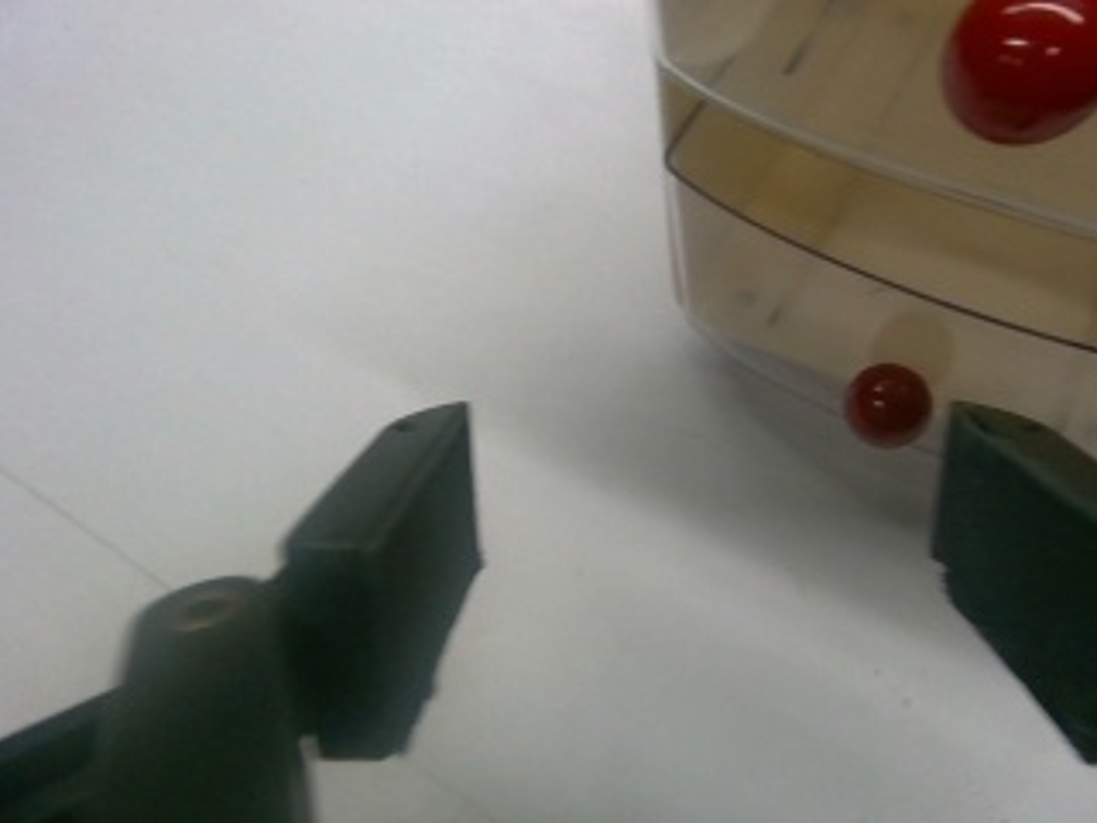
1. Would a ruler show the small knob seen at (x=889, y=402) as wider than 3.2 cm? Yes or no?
No.
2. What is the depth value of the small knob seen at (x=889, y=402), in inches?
5.9 in.
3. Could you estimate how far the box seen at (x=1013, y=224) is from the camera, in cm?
21.3 cm.
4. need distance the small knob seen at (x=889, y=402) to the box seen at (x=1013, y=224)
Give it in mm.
100 mm.
